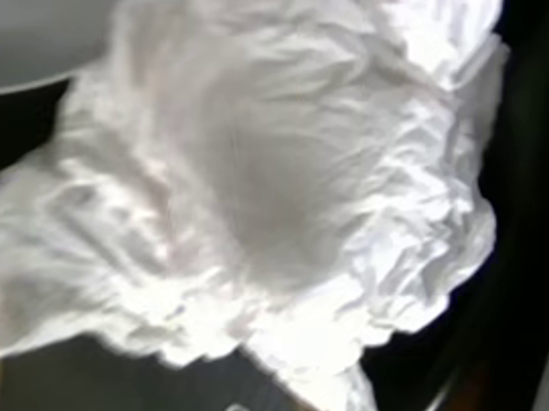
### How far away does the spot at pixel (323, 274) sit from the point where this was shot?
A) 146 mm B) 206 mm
A

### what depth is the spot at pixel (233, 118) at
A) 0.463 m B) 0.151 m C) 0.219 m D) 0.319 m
B

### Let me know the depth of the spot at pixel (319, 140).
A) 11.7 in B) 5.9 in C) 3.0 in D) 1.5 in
B

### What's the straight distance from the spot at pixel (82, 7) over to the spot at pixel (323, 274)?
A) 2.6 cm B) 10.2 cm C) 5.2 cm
B

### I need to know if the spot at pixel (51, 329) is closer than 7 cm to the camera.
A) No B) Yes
A

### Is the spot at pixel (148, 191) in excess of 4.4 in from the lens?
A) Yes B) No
A

